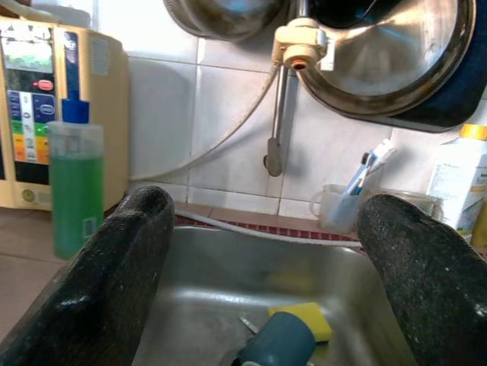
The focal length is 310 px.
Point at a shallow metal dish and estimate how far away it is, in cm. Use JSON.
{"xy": [394, 59], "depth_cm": 47.2}
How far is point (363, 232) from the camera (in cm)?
10.1
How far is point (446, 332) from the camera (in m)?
0.064
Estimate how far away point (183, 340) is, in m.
0.501
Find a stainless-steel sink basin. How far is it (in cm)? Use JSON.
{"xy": [222, 276], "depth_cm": 57.6}
